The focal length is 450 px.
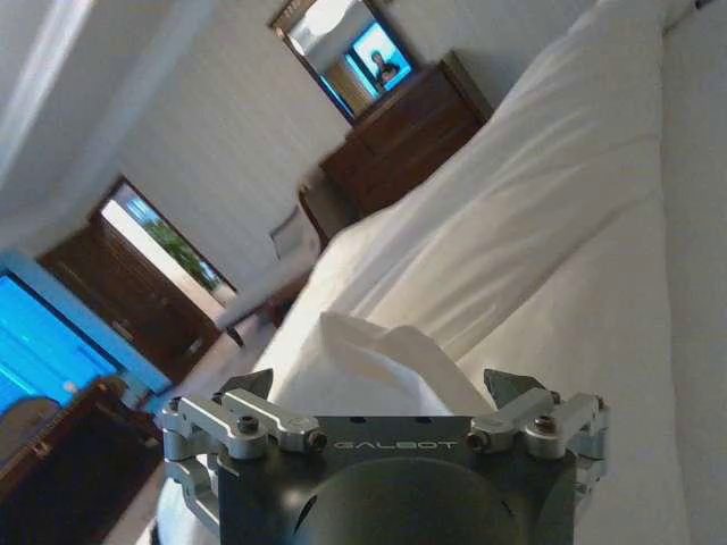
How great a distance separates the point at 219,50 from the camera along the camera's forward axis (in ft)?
11.70

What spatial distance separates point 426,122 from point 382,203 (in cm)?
68.7

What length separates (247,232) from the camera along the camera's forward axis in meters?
4.51

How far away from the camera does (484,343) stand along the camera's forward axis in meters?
0.43

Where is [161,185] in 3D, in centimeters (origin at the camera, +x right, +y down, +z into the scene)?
(-198.7, -91.5, 448.5)

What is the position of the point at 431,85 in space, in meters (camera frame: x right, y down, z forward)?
(0.465, -1.212, 2.819)

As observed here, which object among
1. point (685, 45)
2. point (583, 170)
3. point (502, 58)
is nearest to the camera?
point (583, 170)

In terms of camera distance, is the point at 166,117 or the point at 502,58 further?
the point at 166,117

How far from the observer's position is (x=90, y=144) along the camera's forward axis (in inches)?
174.82

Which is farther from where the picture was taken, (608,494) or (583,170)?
(583,170)

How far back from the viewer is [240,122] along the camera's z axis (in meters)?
3.86

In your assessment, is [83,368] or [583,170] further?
[83,368]

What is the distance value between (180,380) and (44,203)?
2.43m

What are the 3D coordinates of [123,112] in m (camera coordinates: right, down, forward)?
(-2.203, -1.531, 4.141)

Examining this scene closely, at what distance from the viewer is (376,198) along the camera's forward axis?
3357mm

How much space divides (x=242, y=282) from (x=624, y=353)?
15.548 feet

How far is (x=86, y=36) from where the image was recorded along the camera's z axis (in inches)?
114.67

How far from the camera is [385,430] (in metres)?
0.15

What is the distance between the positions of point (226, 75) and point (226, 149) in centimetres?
64.5

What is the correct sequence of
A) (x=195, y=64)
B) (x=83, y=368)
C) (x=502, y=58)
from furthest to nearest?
(x=83, y=368) > (x=195, y=64) > (x=502, y=58)

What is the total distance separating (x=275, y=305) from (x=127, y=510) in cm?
209.1

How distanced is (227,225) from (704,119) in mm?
4233

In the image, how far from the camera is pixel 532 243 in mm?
501
